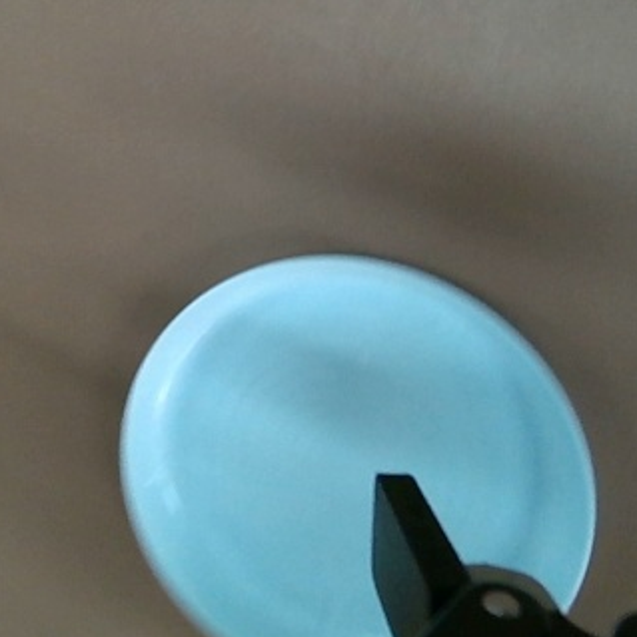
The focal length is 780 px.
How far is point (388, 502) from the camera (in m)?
0.134
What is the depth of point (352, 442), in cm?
31.8
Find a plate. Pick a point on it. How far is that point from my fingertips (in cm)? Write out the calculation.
Where the fingertips would meet: at (153, 492), depth ≈ 16.4 cm
Plate: at (316, 376), depth ≈ 31.7 cm
Ahead = object depth - fingertip depth = 31.7 - 16.4 = 15.3 cm
Right of the fingertips ≈ 5.7 cm
Down from the fingertips ≈ 0.8 cm
Straight-line distance = √(ahead² + right² + down²) = √(15.3² + 5.7² + 0.8²) = 16.3 cm
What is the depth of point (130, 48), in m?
0.326
